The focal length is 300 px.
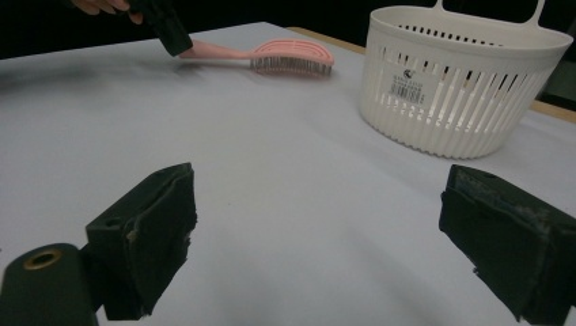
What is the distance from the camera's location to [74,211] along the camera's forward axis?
20.7 cm

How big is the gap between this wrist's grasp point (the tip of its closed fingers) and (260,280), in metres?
0.086

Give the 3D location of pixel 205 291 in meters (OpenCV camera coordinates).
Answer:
(-0.045, 0.071, 0.162)

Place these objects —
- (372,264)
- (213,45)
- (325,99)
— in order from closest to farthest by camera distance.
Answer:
(372,264)
(325,99)
(213,45)

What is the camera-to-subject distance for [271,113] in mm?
329

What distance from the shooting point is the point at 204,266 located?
17.4 cm

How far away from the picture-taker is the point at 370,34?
0.273 meters

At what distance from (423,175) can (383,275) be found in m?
0.110

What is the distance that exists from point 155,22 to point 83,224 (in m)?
0.249

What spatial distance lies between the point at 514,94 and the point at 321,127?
6.43 inches

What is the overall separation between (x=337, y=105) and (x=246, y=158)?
14.5cm

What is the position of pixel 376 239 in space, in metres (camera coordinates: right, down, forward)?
(0.059, 0.051, 0.194)

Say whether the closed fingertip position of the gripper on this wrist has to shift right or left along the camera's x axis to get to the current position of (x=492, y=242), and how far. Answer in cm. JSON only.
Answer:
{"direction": "right", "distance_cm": 4.3}

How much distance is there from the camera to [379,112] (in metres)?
0.288

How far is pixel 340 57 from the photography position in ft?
1.613

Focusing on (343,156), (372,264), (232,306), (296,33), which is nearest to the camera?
(232,306)

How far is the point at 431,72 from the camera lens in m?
0.231

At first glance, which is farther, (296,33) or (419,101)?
(296,33)

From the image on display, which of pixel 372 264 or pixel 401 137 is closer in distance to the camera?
pixel 372 264

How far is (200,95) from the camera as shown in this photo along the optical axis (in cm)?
35.9

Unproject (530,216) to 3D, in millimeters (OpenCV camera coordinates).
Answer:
(53, 12, 64)

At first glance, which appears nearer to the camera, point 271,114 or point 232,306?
point 232,306

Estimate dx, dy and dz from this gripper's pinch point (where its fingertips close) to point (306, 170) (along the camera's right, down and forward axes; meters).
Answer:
(0.007, 0.000, 0.137)

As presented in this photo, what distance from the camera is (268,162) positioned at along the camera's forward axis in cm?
25.8

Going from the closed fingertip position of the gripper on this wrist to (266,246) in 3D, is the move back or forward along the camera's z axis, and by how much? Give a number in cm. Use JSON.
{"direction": "forward", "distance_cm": 7.5}

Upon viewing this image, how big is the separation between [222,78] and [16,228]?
279mm

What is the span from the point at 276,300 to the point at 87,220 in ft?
0.461
